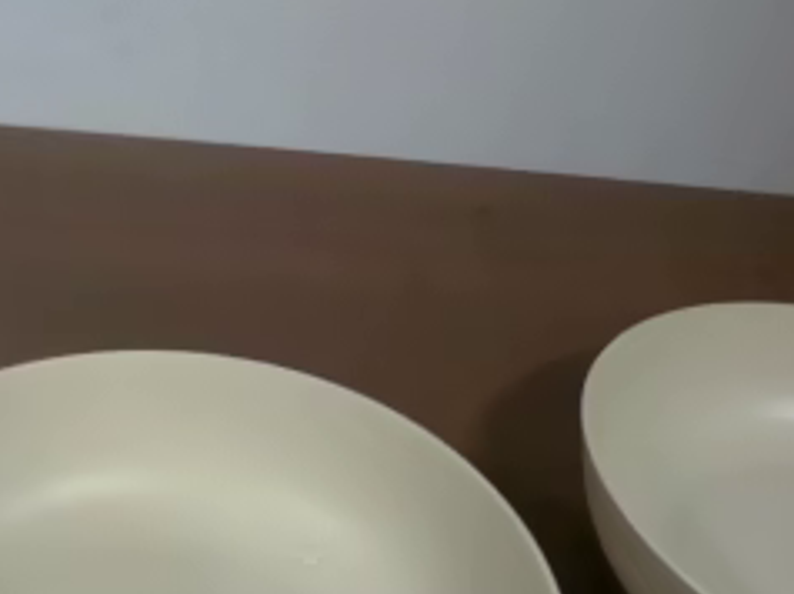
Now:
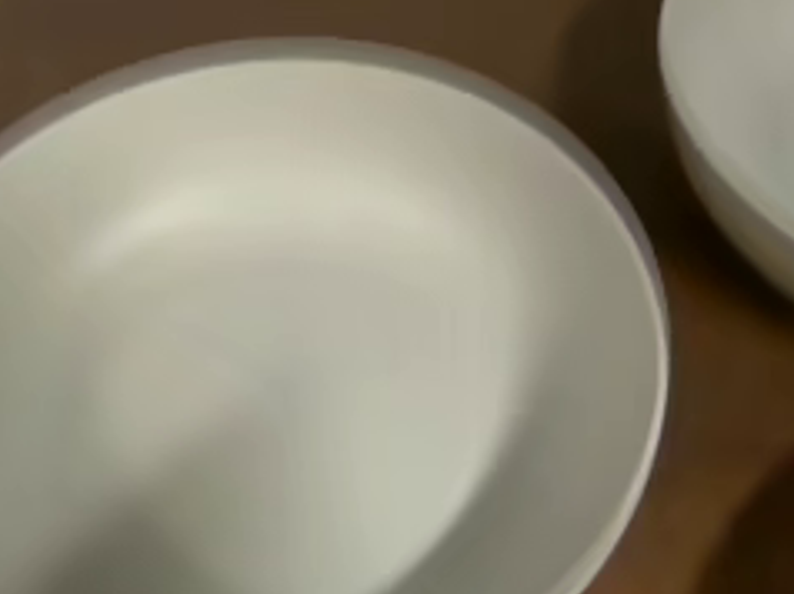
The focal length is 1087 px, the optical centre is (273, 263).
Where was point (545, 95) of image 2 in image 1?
[469, 452]
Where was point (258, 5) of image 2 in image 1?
[210, 328]
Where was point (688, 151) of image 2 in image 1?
[603, 509]
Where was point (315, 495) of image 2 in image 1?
out of view
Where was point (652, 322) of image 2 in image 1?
out of view
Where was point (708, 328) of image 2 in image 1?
out of view
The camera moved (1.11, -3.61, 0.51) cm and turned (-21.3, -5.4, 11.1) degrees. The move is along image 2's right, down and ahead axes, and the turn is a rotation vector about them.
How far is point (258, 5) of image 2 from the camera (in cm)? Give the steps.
Same point in image 1: (210, 328)
Lens distortion: small
Without the rotation = (210, 328) rotated by (21.3, 5.4, -11.1) degrees = (286, -84)
Shift in y = -84 − 5 = -89 px
Pixels from centre = -84 − 263 = -347 px
Depth = (focal length × move down − pixels from centre × move ahead) / shift = (1087 × (-3.61) − (-347) × 0.51) / (-89) = (-3924.07 − (-176.97)) / (-89) = -3747.1 / (-89) = 42.1 cm
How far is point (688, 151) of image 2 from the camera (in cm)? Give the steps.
Same point in image 1: (603, 509)
Lens distortion: small
Without the rotation = (603, 509) rotated by (21.3, 5.4, -11.1) degrees = (721, 22)
Shift in y = 22 − 151 = -129 px
Pixels from centre = 22 − 263 = -241 px
Depth = (focal length × move down − pixels from centre × move ahead) / shift = (1087 × (-3.61) − (-241) × 0.51) / (-129) = (-3924.07 − (-122.91)) / (-129) = -3801.16 / (-129) = 29.5 cm
